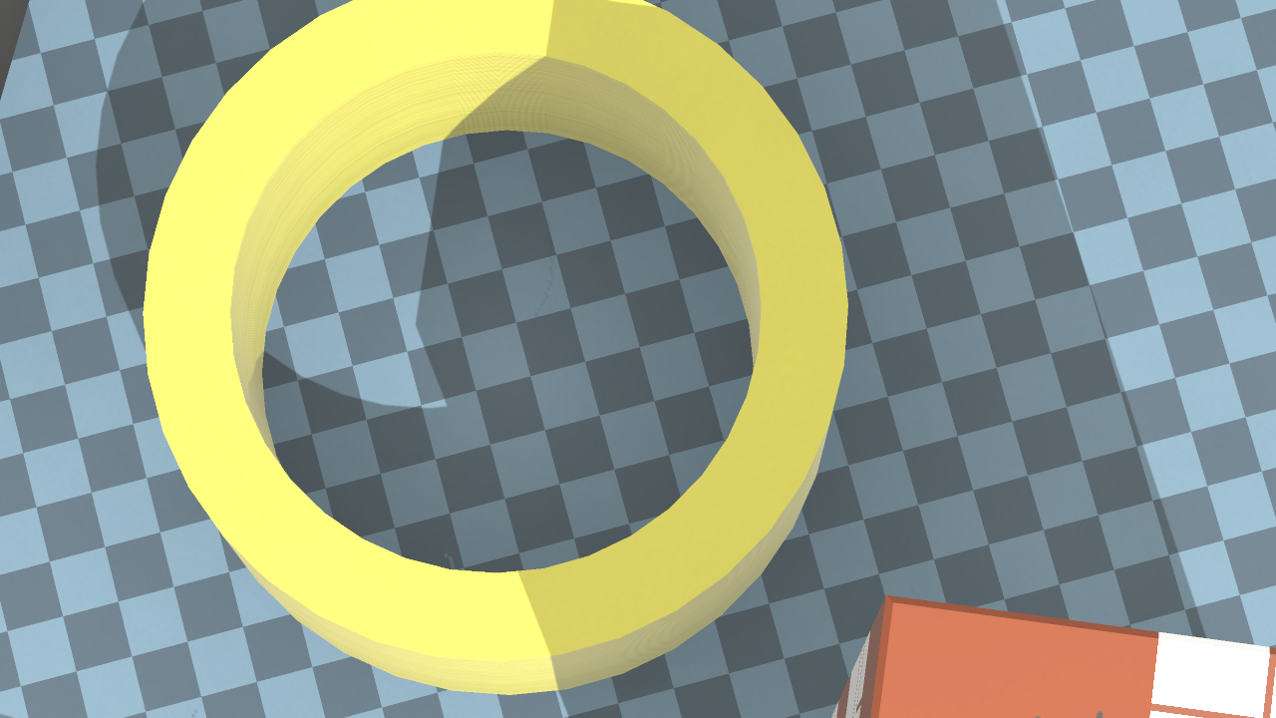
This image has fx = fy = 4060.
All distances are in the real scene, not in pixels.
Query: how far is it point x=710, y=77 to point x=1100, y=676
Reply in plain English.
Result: Roughly 18.6 centimetres in a straight line.
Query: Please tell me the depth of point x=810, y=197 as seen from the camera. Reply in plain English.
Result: Depth: 58.3 centimetres.
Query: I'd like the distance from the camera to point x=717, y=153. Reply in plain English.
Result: The camera is 58.4 centimetres from point x=717, y=153.
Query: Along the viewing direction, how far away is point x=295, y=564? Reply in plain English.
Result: 57.4 centimetres.
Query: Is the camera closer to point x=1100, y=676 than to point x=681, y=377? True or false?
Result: True
